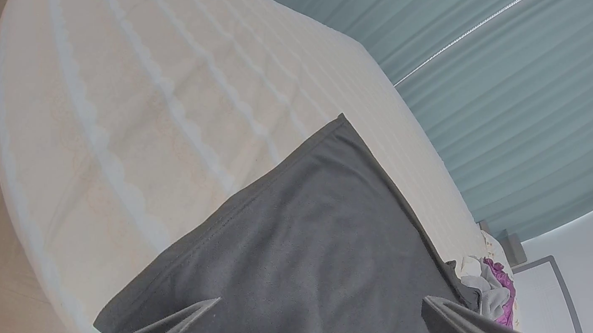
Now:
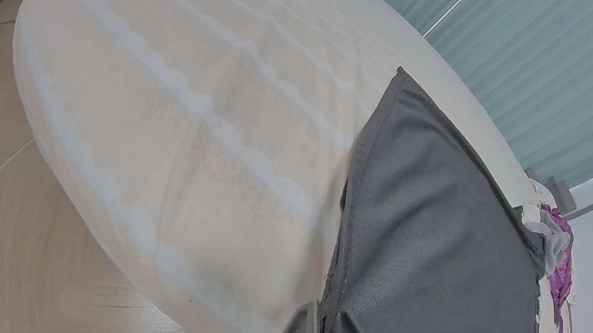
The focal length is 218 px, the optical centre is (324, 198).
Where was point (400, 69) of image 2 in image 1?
[341, 115]
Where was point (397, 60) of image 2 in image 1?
[343, 105]
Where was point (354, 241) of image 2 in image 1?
[203, 286]
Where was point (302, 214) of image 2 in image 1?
[160, 252]
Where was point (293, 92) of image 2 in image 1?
[193, 133]
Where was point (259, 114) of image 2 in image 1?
[149, 152]
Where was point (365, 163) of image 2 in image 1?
[244, 211]
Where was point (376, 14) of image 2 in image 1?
[343, 58]
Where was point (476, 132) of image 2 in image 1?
[421, 183]
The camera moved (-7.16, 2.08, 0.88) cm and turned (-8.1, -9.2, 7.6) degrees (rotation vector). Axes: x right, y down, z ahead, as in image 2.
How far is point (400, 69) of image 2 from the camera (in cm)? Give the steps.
In image 1: (341, 115)
Lens distortion: too large to triangulate
Depth: about 33.9 cm
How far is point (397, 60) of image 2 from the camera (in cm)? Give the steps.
In image 1: (343, 105)
Lens distortion: too large to triangulate
Depth: about 39.4 cm
